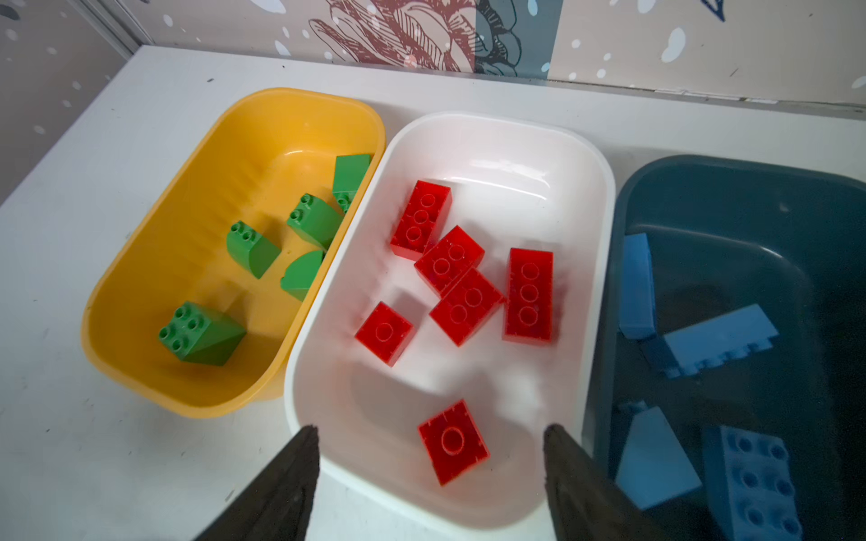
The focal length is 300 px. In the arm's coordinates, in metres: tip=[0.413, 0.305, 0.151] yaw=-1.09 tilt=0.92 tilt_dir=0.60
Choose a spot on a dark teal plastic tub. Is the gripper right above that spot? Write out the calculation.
Dark teal plastic tub: at (756, 231)
Spot straight below the gripper: (452, 429)
Error right in the picture ~ 0.227 m
Error up in the picture ~ 0.120 m
Picture right, in the arm's axes = (cos(yaw), sin(yaw)) = (cos(-1.09), sin(-1.09)) = (0.462, -0.887)
Picture up, in the arm's axes = (-sin(yaw), cos(yaw)) = (0.887, 0.462)
Move = error right * picture right + error up * picture up = 0.227 * (0.462, -0.887) + 0.120 * (0.887, 0.462) = (0.211, -0.146) m
Goal = tip + move = (0.413, 0.305) + (0.211, -0.146) = (0.624, 0.159) m
Distance to move = sqrt(0.211**2 + (-0.146)**2) = 0.257 m
Lined up (within 0.02 m)? 0.257 >= 0.02, so no
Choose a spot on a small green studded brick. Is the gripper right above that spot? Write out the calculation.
Small green studded brick: at (203, 335)
Spot straight below the gripper: (452, 429)
Error right in the picture ~ -0.180 m
Error up in the picture ~ 0.057 m
Picture right, in the arm's axes = (cos(yaw), sin(yaw)) = (cos(-1.09), sin(-1.09)) = (0.462, -0.887)
Picture up, in the arm's axes = (-sin(yaw), cos(yaw)) = (0.887, 0.462)
Move = error right * picture right + error up * picture up = -0.180 * (0.462, -0.887) + 0.057 * (0.887, 0.462) = (-0.033, 0.186) m
Goal = tip + move = (0.413, 0.305) + (-0.033, 0.186) = (0.380, 0.491) m
Distance to move = sqrt((-0.033)**2 + 0.186**2) = 0.189 m
Lined up (within 0.02 m)? 0.189 >= 0.02, so no
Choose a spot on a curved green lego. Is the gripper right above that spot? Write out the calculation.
Curved green lego: at (296, 282)
Spot straight below the gripper: (452, 429)
Error right in the picture ~ -0.119 m
Error up in the picture ~ 0.095 m
Picture right, in the arm's axes = (cos(yaw), sin(yaw)) = (cos(-1.09), sin(-1.09)) = (0.462, -0.887)
Picture up, in the arm's axes = (-sin(yaw), cos(yaw)) = (0.887, 0.462)
Move = error right * picture right + error up * picture up = -0.119 * (0.462, -0.887) + 0.095 * (0.887, 0.462) = (0.029, 0.149) m
Goal = tip + move = (0.413, 0.305) + (0.029, 0.149) = (0.442, 0.454) m
Distance to move = sqrt(0.029**2 + 0.149**2) = 0.152 m
Lined up (within 0.02 m)? 0.152 >= 0.02, so no
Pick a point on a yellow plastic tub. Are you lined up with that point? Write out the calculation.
Yellow plastic tub: at (263, 158)
Spot straight below the gripper: (452, 429)
Error right in the picture ~ -0.188 m
Error up in the picture ~ 0.232 m
Picture right, in the arm's axes = (cos(yaw), sin(yaw)) = (cos(-1.09), sin(-1.09)) = (0.462, -0.887)
Picture up, in the arm's axes = (-sin(yaw), cos(yaw)) = (0.887, 0.462)
Move = error right * picture right + error up * picture up = -0.188 * (0.462, -0.887) + 0.232 * (0.887, 0.462) = (0.119, 0.274) m
Goal = tip + move = (0.413, 0.305) + (0.119, 0.274) = (0.532, 0.579) m
Distance to move = sqrt(0.119**2 + 0.274**2) = 0.299 m
Lined up (within 0.02 m)? 0.299 >= 0.02, so no
